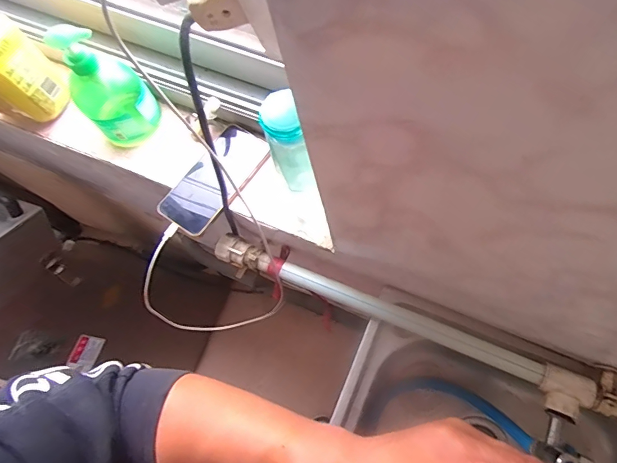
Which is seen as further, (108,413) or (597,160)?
(108,413)

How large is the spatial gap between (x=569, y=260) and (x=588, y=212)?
69mm

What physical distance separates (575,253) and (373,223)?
158 mm

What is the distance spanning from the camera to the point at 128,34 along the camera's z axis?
22.52 inches

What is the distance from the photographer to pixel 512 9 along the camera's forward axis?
120 mm

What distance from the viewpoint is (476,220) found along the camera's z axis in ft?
0.866

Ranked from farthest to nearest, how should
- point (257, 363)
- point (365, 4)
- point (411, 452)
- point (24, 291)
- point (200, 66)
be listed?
point (257, 363) → point (24, 291) → point (200, 66) → point (411, 452) → point (365, 4)

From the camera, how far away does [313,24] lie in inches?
6.29

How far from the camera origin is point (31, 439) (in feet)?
0.919

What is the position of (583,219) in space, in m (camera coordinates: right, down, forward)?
(0.147, -0.006, 0.207)

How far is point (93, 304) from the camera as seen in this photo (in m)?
1.014

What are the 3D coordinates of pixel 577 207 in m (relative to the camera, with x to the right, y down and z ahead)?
(0.139, -0.012, 0.199)

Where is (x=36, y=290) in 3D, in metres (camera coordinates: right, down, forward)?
(-0.531, 0.116, 0.911)

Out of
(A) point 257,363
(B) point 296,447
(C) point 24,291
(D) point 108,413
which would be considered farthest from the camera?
(A) point 257,363

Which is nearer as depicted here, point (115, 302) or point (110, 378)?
point (110, 378)

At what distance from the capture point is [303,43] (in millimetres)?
174

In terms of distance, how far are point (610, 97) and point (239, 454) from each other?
29.3cm

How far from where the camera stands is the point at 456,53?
14.4cm

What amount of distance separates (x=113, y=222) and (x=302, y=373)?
865 millimetres

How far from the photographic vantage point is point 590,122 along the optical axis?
0.145 metres

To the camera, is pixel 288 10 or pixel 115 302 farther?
pixel 115 302

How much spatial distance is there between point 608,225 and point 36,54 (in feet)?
2.442

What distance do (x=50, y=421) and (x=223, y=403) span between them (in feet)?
0.345
